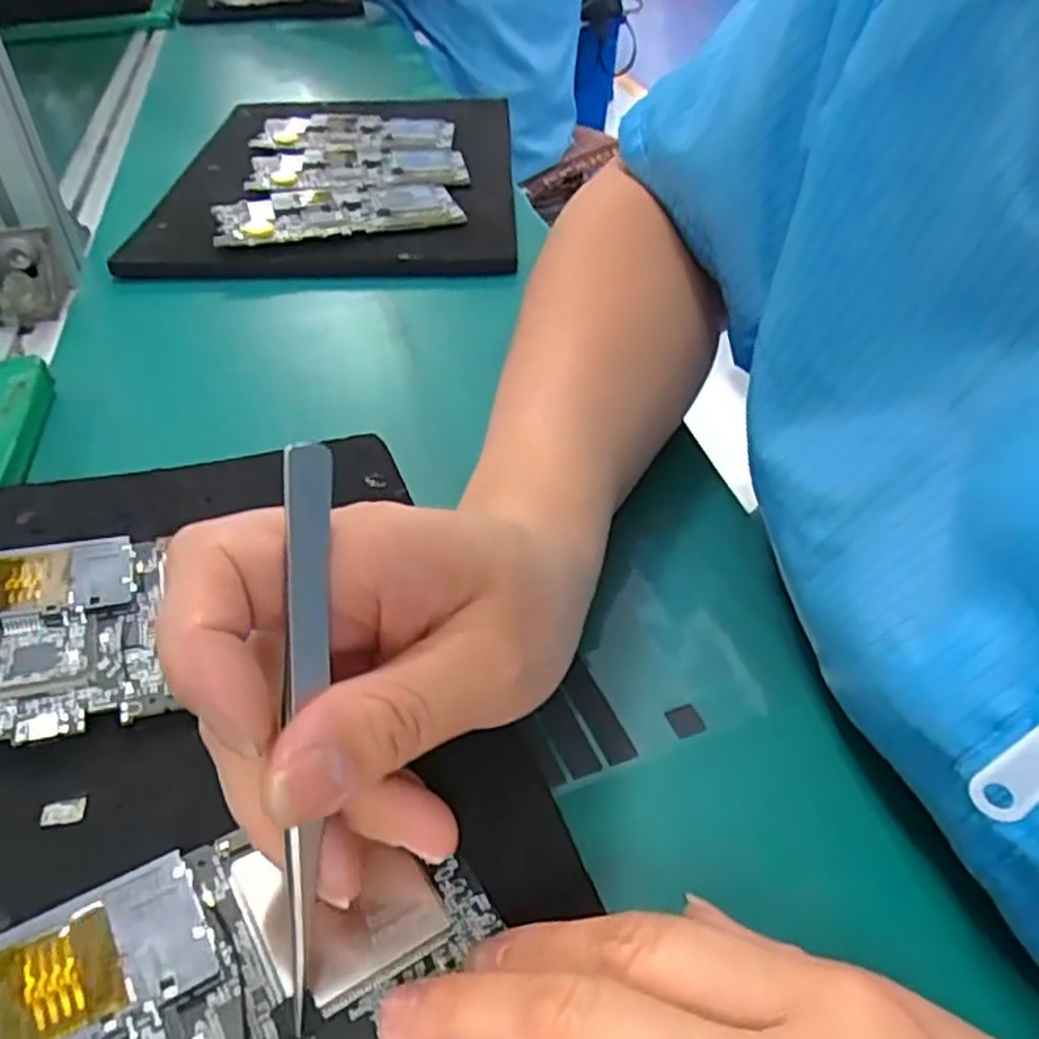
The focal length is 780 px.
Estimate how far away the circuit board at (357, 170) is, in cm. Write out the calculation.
Edges: (250, 172), (466, 167)
True size ≈ 16.5 cm
Size in the image = √((466 − 250)² + (172 − 167)²) = 216 px
Depth = focal length × true size / size in the image = 780 × 16.5 / 216 = 59.6 cm
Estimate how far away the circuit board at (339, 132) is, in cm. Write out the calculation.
Edges: (256, 135), (455, 131)
True size ≈ 16.7 cm
Size in the image = √((455 − 256)² + (135 − 131)²) = 199 px
Depth = focal length × true size / size in the image = 780 × 16.7 / 199 = 65.5 cm
